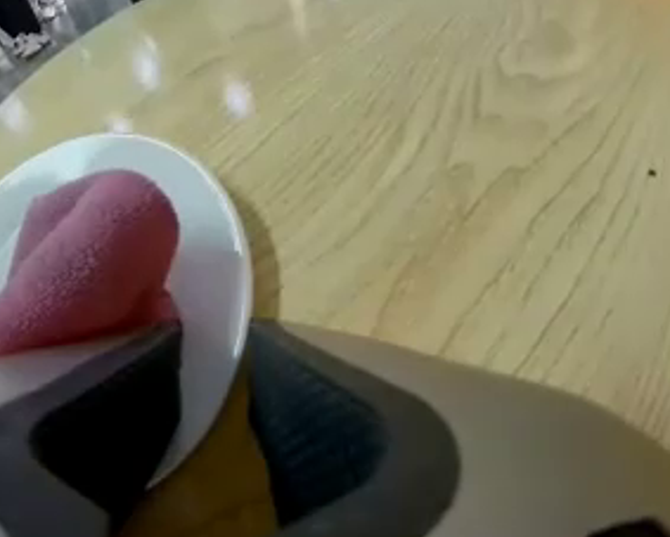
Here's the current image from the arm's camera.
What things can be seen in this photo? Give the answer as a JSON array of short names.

["table", "plate", "cloth", "gripper fingers"]

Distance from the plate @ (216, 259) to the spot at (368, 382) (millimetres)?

74 mm

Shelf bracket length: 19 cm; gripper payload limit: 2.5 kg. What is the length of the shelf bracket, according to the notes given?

The shelf bracket is 19 cm long.

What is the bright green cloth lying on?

The cloth is pink, and it's on a plate.

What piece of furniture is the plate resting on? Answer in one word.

Table

